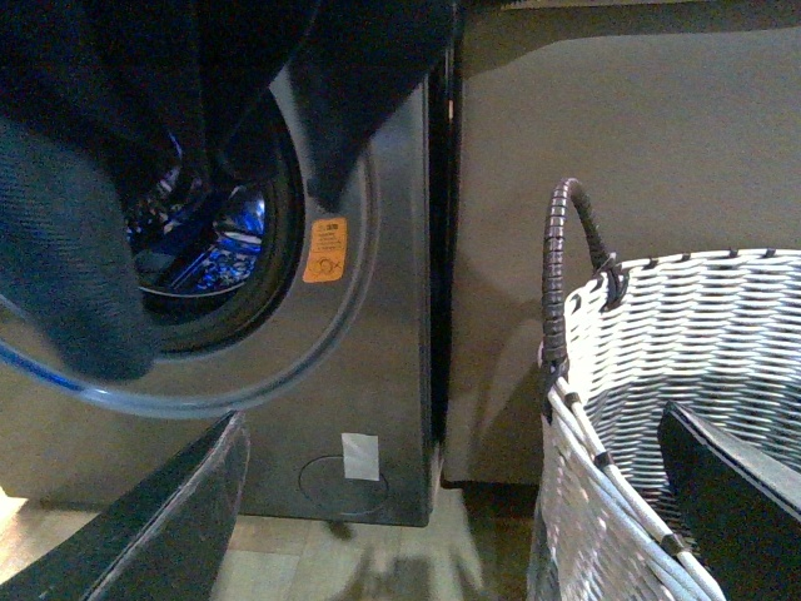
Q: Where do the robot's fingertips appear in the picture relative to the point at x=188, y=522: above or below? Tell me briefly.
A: In the picture, the robot's fingertips are above the point at x=188, y=522.
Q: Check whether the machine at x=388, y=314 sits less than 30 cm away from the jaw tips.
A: no
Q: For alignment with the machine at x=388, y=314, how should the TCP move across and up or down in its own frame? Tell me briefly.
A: It's 2.1 cm to the left and 17.8 cm down.
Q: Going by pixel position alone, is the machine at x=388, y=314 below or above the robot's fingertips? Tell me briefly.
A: In the camera image, the machine at x=388, y=314 is above the robot's fingertips.
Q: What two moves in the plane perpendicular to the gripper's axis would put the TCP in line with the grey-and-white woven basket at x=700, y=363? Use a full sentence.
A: It's 26.7 cm to the right and 20.4 cm down in the gripper's frame.
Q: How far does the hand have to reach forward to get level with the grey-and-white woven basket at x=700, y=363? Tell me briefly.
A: Approx. 29.4 cm.
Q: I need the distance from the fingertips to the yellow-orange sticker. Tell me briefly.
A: roughly 37.1 cm
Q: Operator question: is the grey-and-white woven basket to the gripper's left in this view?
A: no
